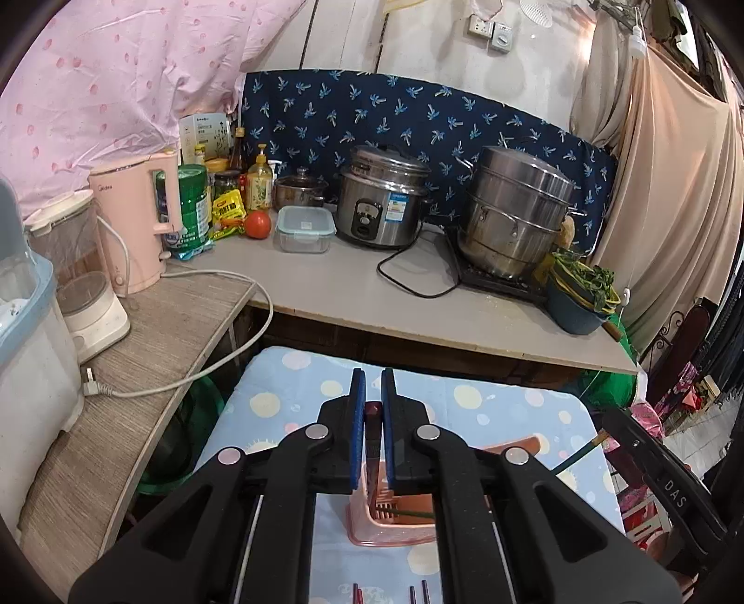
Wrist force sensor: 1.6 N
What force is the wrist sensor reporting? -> The wrist sensor is reporting a force of 1.6 N.
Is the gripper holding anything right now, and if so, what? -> Yes, it is holding a dark red stick, which looks like a chopstick, upright between its blue-lined fingers.
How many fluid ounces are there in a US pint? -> There are 16 US fluid ounces in a US pint.
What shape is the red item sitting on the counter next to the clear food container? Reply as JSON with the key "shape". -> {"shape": "round"}
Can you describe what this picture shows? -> A black two-fingered gripper works over a table with a polka-dot cloth in a home kitchen, with cookware and small appliances on the counters behind it.
Determine the physical width of the rice cooker near (381,195). -> 231 mm
